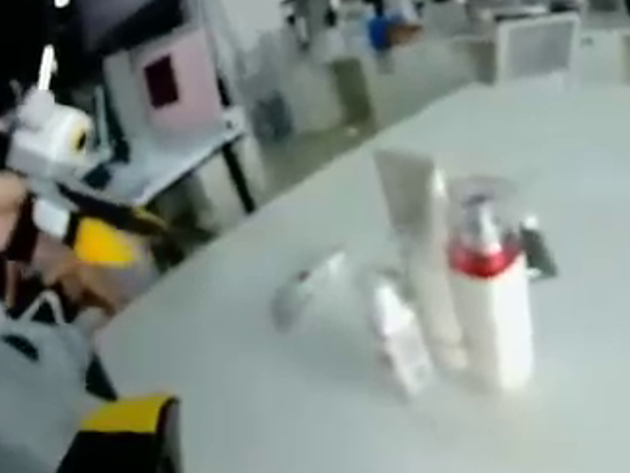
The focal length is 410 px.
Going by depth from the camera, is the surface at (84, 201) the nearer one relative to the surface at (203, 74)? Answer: yep
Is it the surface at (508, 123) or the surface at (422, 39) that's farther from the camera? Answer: the surface at (422, 39)
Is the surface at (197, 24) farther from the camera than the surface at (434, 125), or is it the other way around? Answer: the surface at (434, 125)
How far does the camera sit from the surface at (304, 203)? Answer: 73.1 cm
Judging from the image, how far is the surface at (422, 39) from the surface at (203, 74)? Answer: 228.0 cm
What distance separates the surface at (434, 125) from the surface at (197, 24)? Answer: 56.5 cm
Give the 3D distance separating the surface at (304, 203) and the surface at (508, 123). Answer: 44.4 cm
